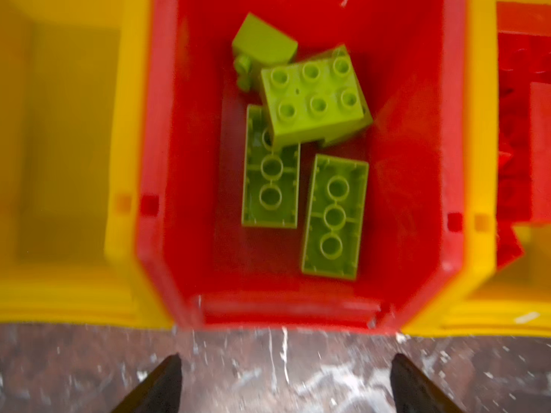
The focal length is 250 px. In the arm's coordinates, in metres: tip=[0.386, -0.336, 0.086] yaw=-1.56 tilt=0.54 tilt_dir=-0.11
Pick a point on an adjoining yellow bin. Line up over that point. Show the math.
Adjoining yellow bin: at (23, 65)
Spot straight below the gripper: (277, 333)
Error right in the picture: about -0.154 m
Error up in the picture: about 0.149 m
Picture right, in the arm's axes = (cos(yaw), sin(yaw)) = (cos(-1.56), sin(-1.56)) = (0.011, -1.000)
Picture up, in the arm's axes = (-sin(yaw), cos(yaw)) = (1.000, 0.011)
Move = error right * picture right + error up * picture up = -0.154 * (0.011, -1.000) + 0.149 * (1.000, 0.011) = (0.147, 0.156) m
Goal = tip + move = (0.386, -0.336) + (0.147, 0.156) = (0.533, -0.180) m
Distance to move = sqrt(0.147^2 + 0.156^2) = 0.214 m
Already lined up (within 0.02 m)? 0.214 >= 0.02, so no
